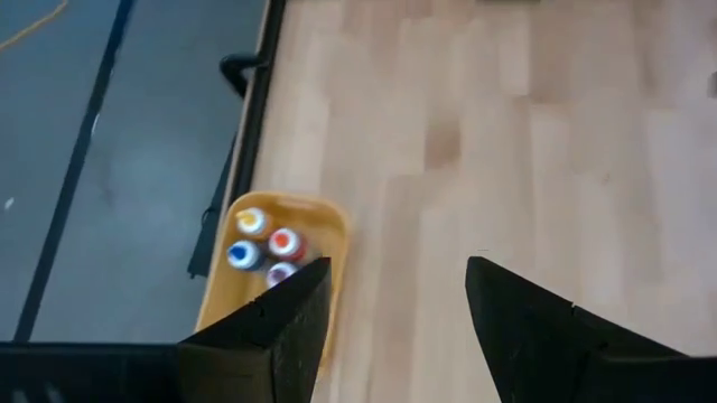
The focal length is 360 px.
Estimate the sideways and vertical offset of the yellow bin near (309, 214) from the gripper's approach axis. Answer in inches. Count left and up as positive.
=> +3.0, -4.4
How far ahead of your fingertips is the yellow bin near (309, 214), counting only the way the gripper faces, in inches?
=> 13.0
